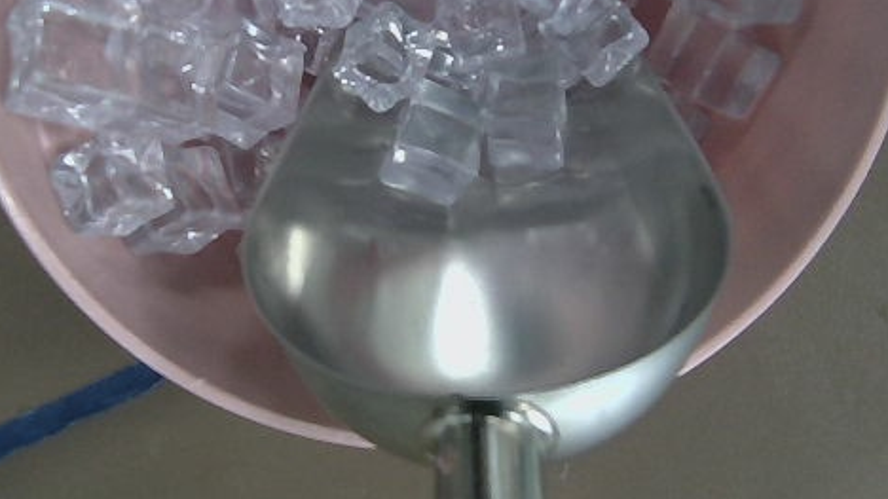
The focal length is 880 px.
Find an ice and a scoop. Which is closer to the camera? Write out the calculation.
Ice: pixel (431, 164), depth ≈ 18.3 cm
Scoop: pixel (490, 334), depth ≈ 14.9 cm
Compare the depths: 14.9 < 18.3
Answer: scoop
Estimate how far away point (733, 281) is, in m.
0.209
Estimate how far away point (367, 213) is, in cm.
17.1
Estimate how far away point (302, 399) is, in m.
0.191
